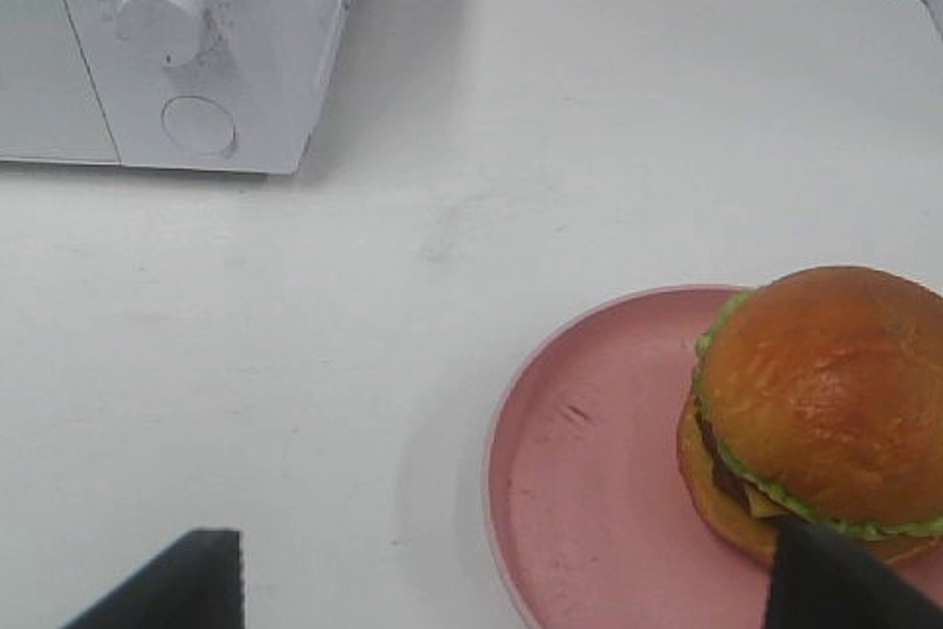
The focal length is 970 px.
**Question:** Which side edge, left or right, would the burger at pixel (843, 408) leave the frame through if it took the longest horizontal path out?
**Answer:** Left

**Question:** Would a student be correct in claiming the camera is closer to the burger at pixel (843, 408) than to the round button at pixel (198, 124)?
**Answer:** Yes

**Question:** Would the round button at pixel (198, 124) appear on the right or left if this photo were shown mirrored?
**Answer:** Right

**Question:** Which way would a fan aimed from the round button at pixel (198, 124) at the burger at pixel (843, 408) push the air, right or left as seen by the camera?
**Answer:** Right

